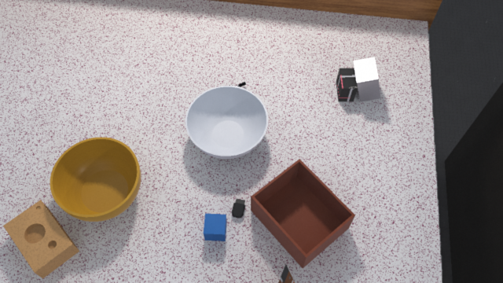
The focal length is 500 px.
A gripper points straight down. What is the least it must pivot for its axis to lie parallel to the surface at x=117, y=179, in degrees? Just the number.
90
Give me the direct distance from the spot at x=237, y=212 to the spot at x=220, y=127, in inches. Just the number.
7.3
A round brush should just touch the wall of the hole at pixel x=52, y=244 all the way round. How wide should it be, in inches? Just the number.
0.6
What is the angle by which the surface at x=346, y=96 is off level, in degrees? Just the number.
90
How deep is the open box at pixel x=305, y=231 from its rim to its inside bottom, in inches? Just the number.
2.4
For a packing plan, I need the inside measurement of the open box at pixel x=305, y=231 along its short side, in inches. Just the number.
4.1
